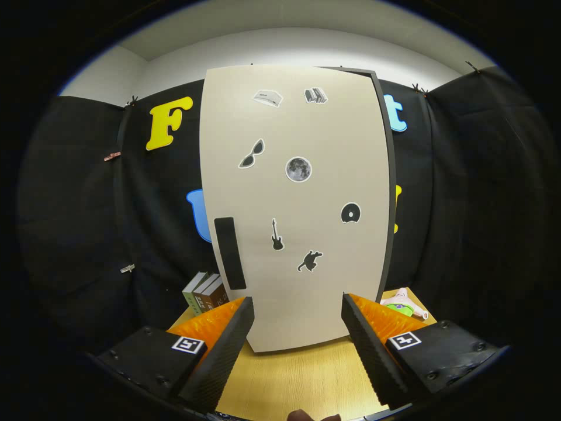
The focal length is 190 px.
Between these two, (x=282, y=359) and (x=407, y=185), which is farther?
(x=407, y=185)

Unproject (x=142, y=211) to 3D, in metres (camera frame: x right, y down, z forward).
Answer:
(-0.680, -0.001, 0.762)

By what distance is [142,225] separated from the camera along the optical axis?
0.785 meters

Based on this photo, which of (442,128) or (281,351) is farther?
(442,128)

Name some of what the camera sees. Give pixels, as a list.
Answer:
- cabinet door (296,204)
- dark handle (230,252)
- wooden table (296,379)
- tall cabinet (384,175)

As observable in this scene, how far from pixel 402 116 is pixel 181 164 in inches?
48.43

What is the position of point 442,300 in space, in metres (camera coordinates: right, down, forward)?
(1.045, 0.670, 0.765)

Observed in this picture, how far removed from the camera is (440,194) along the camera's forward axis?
2.831 ft

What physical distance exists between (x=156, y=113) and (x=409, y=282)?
6.494 ft

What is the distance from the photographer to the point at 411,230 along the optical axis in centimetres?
97.5

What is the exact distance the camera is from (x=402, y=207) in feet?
3.112

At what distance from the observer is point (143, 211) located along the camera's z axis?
76.1cm

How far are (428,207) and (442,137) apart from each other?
0.532 meters

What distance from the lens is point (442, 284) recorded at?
2.645 ft

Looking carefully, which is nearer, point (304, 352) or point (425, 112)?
point (304, 352)

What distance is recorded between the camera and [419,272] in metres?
1.014

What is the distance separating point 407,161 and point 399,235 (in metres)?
0.507

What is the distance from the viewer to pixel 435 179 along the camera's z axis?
35.02 inches
